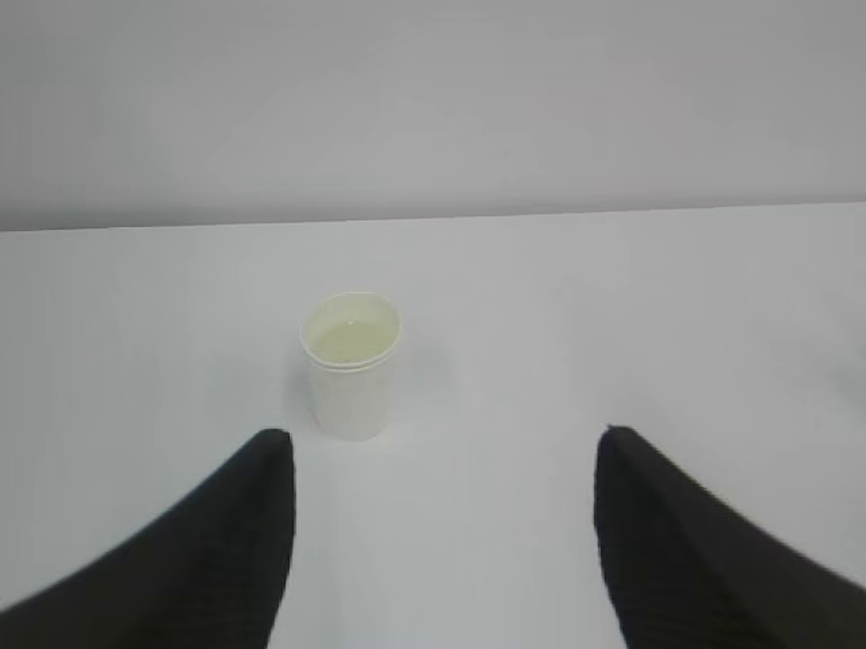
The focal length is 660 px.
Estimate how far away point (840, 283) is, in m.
0.622
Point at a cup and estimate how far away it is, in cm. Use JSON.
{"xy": [349, 337], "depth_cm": 42.3}
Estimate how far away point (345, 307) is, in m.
0.427
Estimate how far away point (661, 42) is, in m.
0.628
